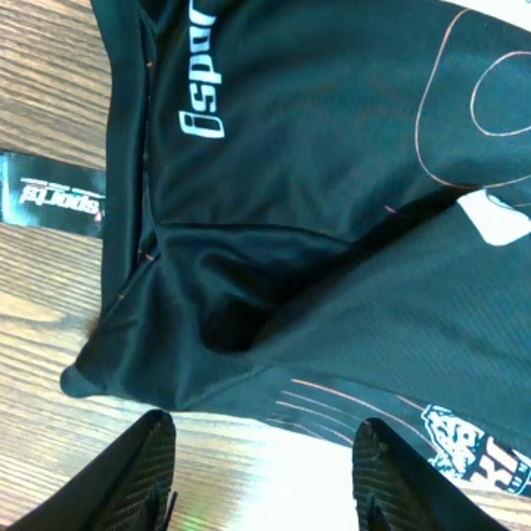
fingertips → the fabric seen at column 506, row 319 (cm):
12.0
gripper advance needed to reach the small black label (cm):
11.2
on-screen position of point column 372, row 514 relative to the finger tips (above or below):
below
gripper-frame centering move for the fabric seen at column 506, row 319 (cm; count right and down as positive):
(8.8, 2.2)
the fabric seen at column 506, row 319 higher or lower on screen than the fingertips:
higher
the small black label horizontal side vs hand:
left
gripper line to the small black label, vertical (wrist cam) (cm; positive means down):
-1.6
